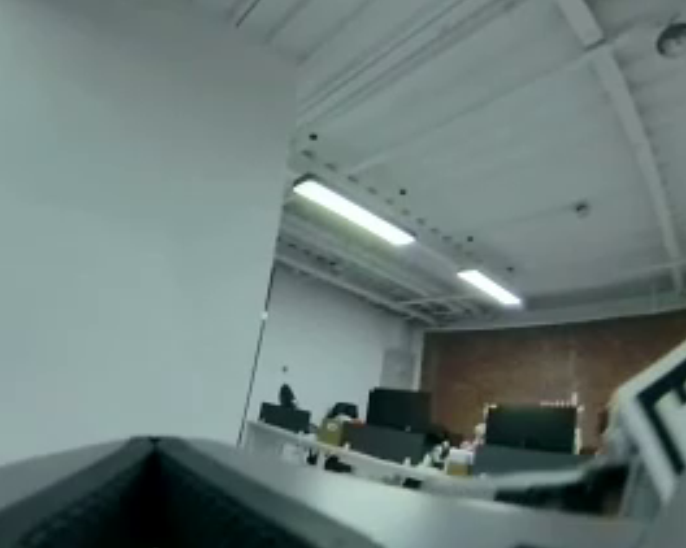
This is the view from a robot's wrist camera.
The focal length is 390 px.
The surface at [489, 336] closer than the surface at [224, 307]? no
If I'm looking through this camera, how far away is the surface at [266, 266]? Tell me briefly. 5 ft, roughly.
Find which of the surface at [417, 214] and the surface at [162, 172] lies farther from the camera. Answer in a sentence. The surface at [417, 214] is the farther one.
